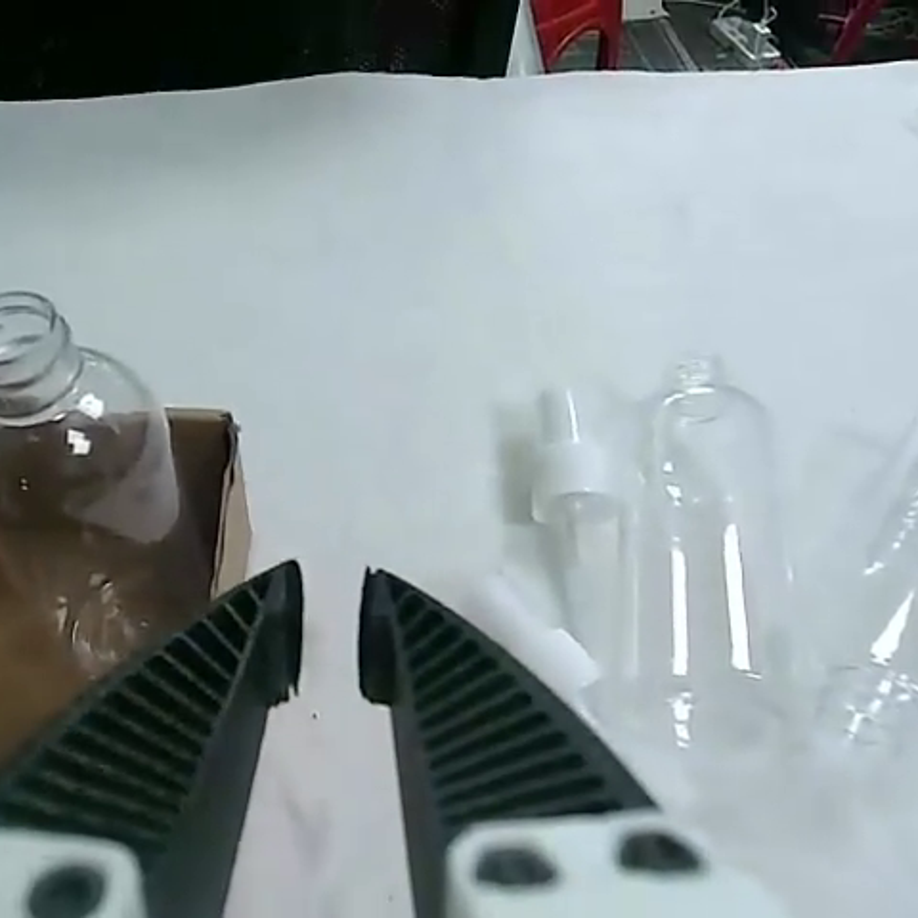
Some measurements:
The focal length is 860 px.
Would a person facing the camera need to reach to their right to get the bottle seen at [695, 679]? No.
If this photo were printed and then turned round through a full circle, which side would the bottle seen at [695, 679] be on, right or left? Right.
